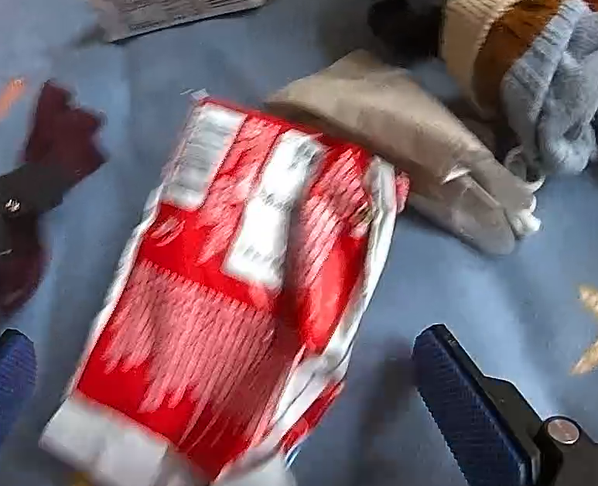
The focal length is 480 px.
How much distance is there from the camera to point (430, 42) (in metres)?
0.142

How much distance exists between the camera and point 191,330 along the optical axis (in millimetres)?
127

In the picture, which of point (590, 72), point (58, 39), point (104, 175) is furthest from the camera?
point (58, 39)

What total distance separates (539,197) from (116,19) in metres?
0.230

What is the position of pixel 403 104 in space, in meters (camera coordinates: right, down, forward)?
(0.030, -0.037, 0.125)

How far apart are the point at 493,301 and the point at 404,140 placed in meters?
0.050

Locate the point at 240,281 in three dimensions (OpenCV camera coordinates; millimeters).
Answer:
(-16, 10, 128)

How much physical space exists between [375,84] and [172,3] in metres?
0.135

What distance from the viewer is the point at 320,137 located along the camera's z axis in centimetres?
13.5

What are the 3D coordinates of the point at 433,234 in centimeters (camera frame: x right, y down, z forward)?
(4.0, -0.2, 13.7)

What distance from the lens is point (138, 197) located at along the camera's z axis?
181 millimetres

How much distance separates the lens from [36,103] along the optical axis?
242 mm

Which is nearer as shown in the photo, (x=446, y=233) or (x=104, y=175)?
(x=446, y=233)

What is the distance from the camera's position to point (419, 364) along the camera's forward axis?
11.5 cm

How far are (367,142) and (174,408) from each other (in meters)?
0.091

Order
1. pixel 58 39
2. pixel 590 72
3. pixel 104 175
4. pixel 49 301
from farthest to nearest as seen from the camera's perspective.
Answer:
pixel 58 39 → pixel 104 175 → pixel 49 301 → pixel 590 72

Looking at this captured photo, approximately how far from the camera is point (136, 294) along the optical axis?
0.434ft

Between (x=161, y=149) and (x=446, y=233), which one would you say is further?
(x=161, y=149)

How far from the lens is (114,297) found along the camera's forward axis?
134 mm

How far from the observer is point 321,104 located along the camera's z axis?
137 mm

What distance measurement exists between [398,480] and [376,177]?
80mm

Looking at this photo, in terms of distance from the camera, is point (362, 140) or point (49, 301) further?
point (49, 301)

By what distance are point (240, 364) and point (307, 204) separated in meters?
0.046
